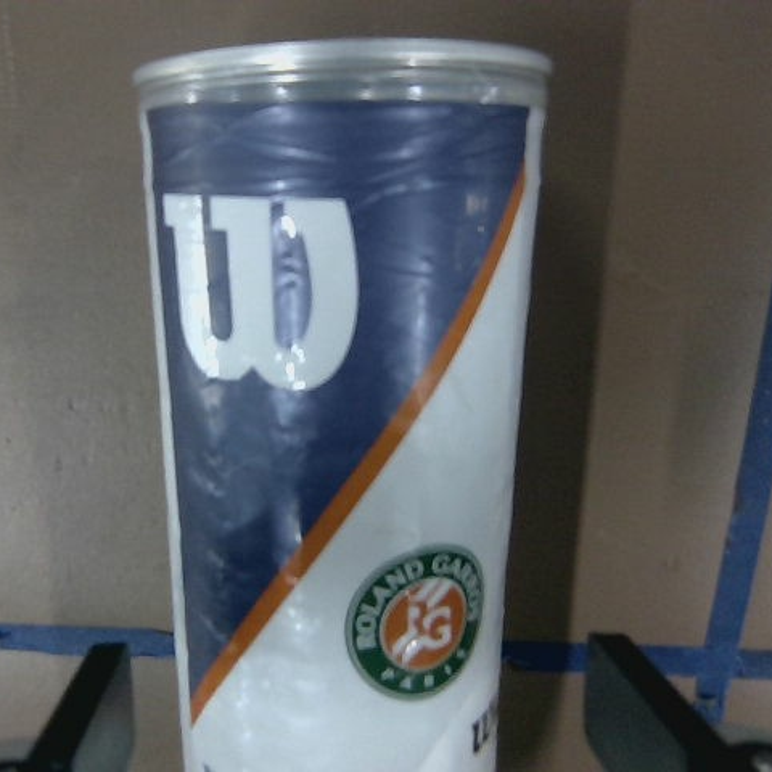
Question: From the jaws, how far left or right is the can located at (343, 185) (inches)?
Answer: 0.2 to the left

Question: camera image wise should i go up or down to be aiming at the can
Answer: up

